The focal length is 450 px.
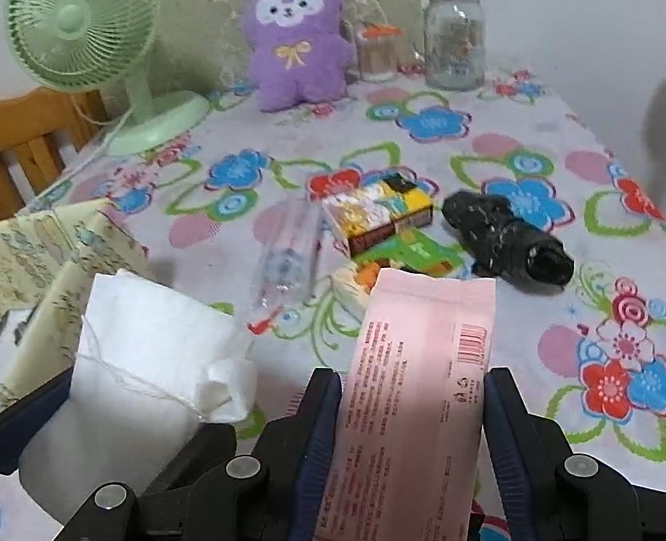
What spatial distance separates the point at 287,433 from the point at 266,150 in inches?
16.93

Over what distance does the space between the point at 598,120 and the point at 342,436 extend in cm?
81.4

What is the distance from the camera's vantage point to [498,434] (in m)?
0.094

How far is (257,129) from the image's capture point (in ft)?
1.751

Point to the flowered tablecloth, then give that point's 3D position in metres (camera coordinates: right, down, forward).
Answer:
(634, 279), at (0.211, 0.007, 0.267)

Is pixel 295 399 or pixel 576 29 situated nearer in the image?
pixel 295 399

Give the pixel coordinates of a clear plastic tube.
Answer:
(287, 265)

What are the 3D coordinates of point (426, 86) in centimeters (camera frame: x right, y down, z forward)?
(12.0, -25.0, 56.4)

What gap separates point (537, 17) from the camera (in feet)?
1.899

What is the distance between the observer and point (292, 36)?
0.521 metres

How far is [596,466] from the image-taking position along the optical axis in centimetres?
6.8

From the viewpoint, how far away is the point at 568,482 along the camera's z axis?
6.6 cm

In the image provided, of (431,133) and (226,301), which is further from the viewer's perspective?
(431,133)

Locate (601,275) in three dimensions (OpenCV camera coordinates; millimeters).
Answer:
(187, 4, 275)

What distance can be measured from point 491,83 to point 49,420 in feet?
1.997

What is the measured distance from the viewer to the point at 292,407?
0.249 meters

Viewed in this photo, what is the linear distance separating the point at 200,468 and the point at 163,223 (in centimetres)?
34.1

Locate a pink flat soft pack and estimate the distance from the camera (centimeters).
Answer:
(415, 411), 11.2 centimeters

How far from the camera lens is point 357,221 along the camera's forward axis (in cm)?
32.2

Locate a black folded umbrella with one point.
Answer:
(506, 236)

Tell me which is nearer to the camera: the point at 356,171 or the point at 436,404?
the point at 436,404
